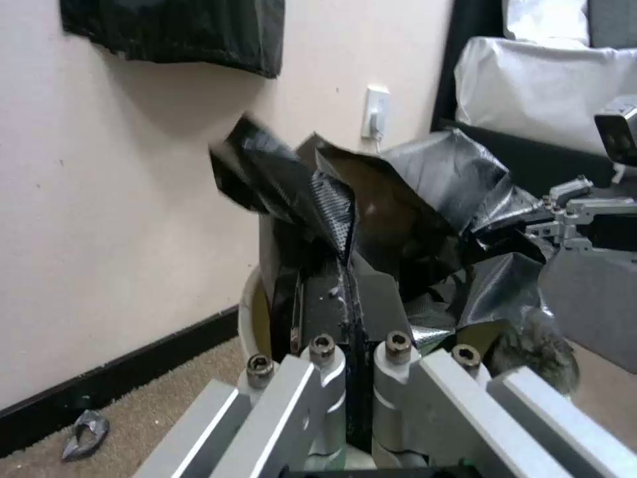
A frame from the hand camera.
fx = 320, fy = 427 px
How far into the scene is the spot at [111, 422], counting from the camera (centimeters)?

~48.1 cm

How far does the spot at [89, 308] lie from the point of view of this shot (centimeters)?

~45.4 cm

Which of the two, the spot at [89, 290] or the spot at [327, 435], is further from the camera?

the spot at [89, 290]

